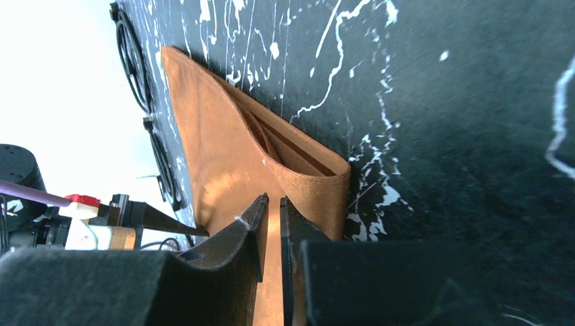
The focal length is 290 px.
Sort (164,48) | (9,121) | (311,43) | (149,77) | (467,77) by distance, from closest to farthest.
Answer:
1. (467,77)
2. (311,43)
3. (164,48)
4. (149,77)
5. (9,121)

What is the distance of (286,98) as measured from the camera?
12.8cm

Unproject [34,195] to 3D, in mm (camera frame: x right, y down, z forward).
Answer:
(-204, 24, 234)

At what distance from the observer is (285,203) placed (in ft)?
0.413

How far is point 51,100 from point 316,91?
1.948 ft

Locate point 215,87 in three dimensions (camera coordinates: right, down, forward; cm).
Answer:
(-4.6, -4.9, 18.4)

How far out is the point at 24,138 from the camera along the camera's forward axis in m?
0.519

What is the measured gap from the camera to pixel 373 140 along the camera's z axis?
92 mm

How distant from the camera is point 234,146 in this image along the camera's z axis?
0.193 m

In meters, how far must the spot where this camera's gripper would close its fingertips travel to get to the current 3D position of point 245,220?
0.045

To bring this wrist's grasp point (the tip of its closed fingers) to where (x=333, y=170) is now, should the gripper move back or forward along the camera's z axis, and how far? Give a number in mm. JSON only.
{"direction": "back", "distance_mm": 36}

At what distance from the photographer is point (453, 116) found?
69 millimetres

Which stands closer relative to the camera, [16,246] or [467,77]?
[467,77]

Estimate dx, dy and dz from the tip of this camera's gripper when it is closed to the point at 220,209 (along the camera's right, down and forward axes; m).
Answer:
(-0.057, 0.024, 0.132)

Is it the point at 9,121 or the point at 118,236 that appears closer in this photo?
the point at 118,236

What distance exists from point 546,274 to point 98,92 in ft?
2.150

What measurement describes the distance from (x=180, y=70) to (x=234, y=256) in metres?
0.205

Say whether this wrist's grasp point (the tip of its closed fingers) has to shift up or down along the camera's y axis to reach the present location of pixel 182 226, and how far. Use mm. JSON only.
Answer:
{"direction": "down", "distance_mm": 54}

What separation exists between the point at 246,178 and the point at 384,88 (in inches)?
4.99

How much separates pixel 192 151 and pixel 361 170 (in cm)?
23.1

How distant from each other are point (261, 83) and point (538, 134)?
11.2 centimetres

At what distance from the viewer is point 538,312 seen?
6.6cm

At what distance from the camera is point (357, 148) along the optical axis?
10.0cm

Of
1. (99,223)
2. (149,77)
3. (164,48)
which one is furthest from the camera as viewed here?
(149,77)

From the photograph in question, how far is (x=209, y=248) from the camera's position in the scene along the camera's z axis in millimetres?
79

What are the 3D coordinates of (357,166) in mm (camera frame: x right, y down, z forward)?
(24, 0, 103)
